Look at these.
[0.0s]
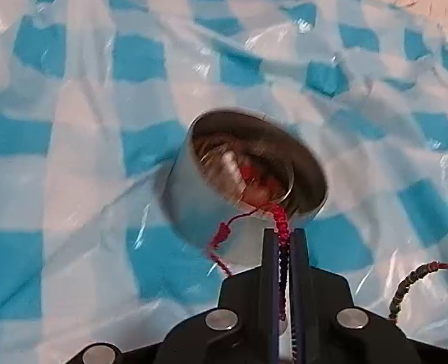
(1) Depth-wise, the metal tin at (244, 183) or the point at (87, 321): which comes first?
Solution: point at (87, 321)
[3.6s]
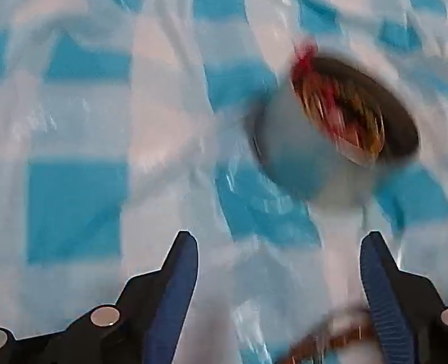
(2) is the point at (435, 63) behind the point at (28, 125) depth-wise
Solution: Yep
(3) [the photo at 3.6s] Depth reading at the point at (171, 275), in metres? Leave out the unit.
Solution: 0.101
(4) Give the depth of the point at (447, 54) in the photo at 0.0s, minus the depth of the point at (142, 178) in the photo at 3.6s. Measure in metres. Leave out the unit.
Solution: 0.379
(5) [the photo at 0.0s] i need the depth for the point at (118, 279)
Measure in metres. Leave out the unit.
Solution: 0.212
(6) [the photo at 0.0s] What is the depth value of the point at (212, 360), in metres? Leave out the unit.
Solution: 0.076
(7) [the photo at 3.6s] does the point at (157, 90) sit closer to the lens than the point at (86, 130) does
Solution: Nope
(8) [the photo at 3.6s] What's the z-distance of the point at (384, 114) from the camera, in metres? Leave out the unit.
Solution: 0.255
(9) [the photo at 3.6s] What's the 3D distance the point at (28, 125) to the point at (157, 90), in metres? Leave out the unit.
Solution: 0.088
